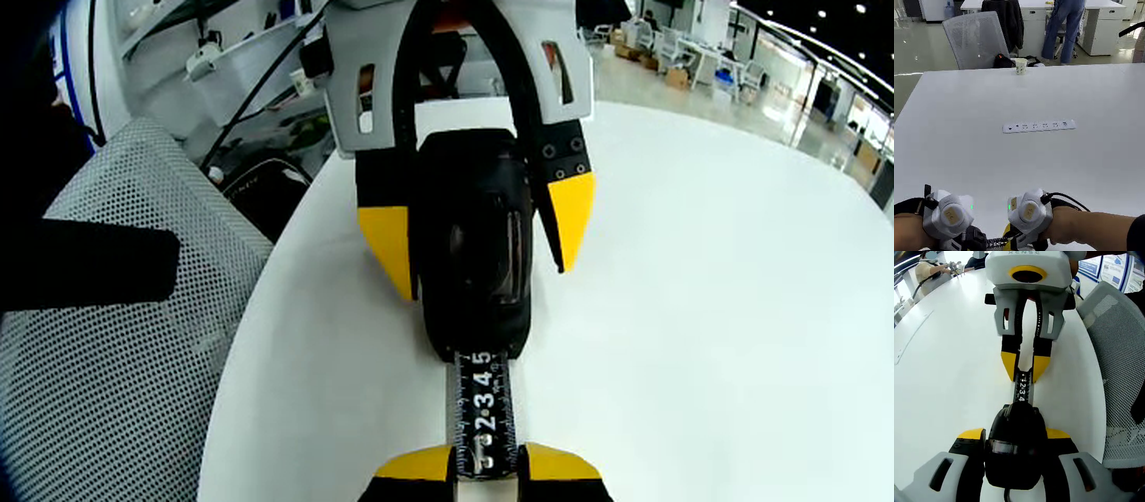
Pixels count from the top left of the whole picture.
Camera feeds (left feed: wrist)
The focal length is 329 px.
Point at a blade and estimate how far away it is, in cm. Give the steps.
Location: (485, 409)
Edge pixels: (458, 415), (513, 415)
Apparent size = 513 - 458 = 55 px
Actual size ≈ 2.2 cm
Depth = focal length · actual size / apparent size = 329 · 2.2 / 55 = 13.2 cm
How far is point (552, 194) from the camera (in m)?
0.129
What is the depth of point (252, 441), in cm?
12.5
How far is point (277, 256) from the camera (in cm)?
21.8
